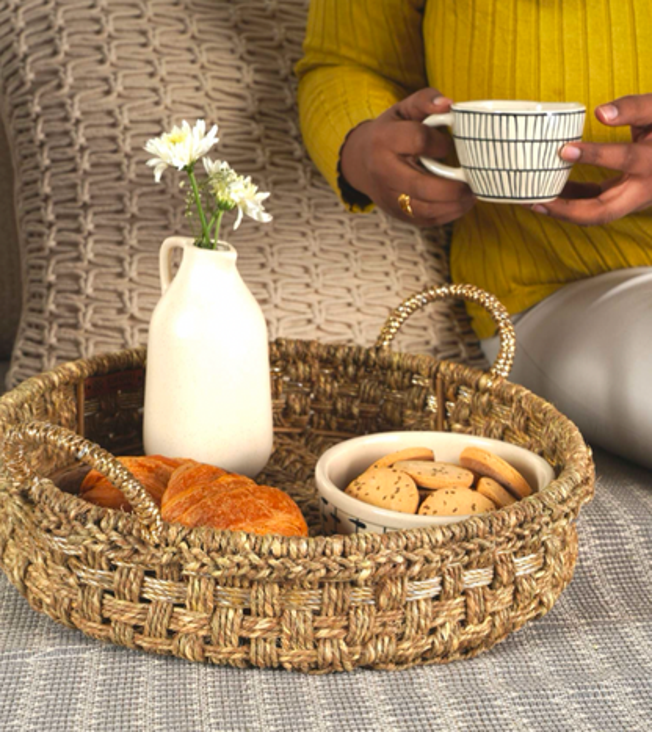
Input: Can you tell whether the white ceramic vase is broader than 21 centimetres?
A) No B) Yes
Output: A
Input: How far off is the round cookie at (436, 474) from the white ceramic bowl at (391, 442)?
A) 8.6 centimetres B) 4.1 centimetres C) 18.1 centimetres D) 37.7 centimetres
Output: A
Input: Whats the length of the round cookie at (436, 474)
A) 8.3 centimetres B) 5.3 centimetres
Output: B
